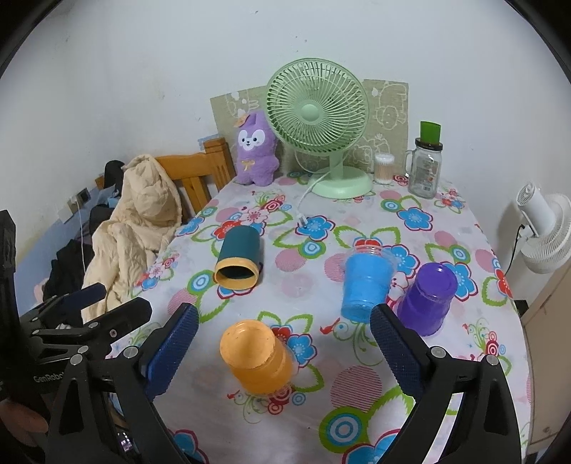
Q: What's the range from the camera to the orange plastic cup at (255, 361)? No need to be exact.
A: I'd say 0.17m.
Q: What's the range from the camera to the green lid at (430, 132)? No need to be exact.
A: I'd say 0.37m.
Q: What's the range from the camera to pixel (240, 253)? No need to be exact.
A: I'd say 0.32m.
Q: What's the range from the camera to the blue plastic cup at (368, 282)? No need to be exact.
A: I'd say 0.25m.
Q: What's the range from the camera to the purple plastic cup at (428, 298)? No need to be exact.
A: I'd say 0.19m.
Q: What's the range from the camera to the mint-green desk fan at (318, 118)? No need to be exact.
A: I'd say 0.37m.
